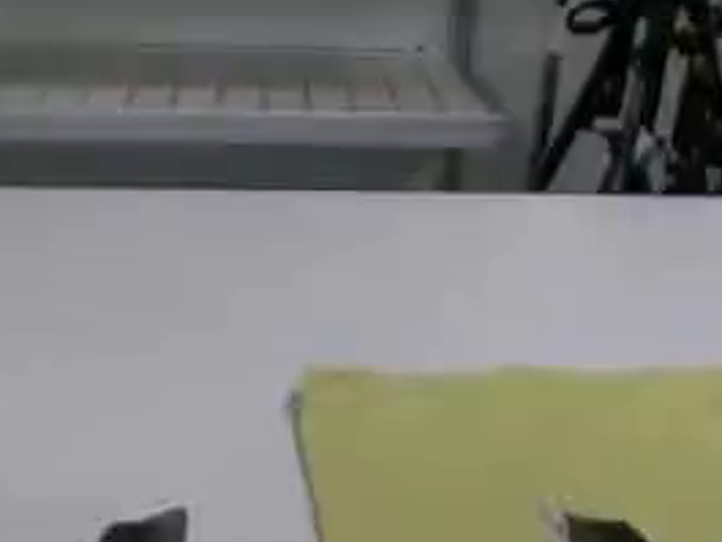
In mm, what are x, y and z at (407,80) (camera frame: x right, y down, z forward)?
(64, -271, 1306)

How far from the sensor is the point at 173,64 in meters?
1.346

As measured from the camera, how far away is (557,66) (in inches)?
40.88

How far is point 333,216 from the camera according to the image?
0.654m

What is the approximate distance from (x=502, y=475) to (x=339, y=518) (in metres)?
0.076

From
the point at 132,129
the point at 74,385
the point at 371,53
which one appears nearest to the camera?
the point at 74,385

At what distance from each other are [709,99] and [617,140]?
0.591ft

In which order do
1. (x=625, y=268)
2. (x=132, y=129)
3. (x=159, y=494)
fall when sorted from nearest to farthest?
(x=159, y=494) → (x=625, y=268) → (x=132, y=129)

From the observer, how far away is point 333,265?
1.878ft

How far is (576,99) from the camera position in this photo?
61.43 inches

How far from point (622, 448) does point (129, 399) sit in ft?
0.749

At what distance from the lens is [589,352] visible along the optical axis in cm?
48.5

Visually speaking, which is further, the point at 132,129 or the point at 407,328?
the point at 132,129

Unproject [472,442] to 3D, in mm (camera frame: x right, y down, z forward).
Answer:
(49, 77, 402)

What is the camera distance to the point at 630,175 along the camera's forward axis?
129.7 centimetres

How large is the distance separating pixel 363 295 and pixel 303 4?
1023mm

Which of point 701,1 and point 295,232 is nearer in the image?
point 295,232

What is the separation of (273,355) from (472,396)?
105 mm

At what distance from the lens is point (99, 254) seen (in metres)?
0.570

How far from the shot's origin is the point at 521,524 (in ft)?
1.160

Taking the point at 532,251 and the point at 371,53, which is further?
the point at 371,53

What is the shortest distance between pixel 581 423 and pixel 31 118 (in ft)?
2.887

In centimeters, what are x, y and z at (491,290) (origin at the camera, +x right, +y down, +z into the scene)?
(7.8, 1.2, 55.1)
